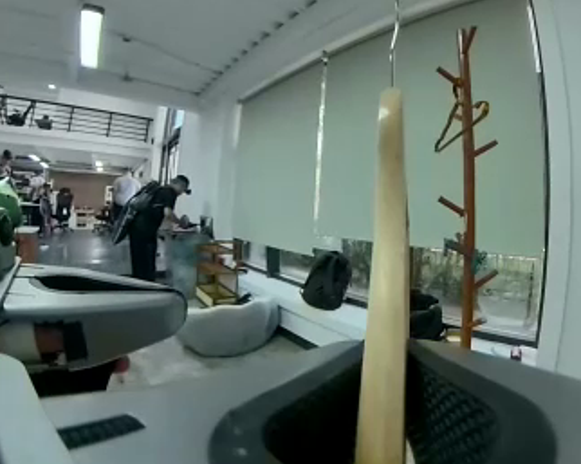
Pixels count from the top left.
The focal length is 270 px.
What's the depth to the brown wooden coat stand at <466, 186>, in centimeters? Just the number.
62.0

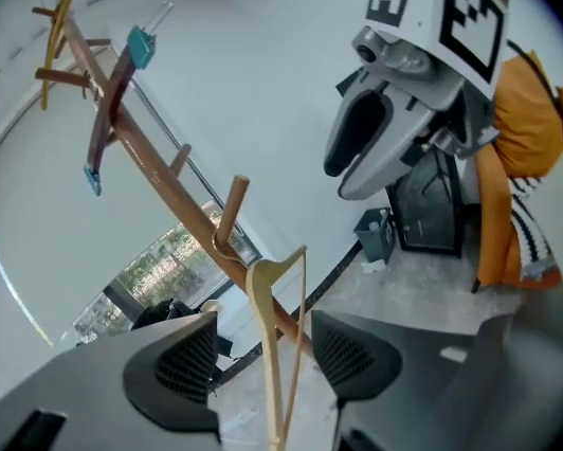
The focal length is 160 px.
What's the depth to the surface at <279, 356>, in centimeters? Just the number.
76.4

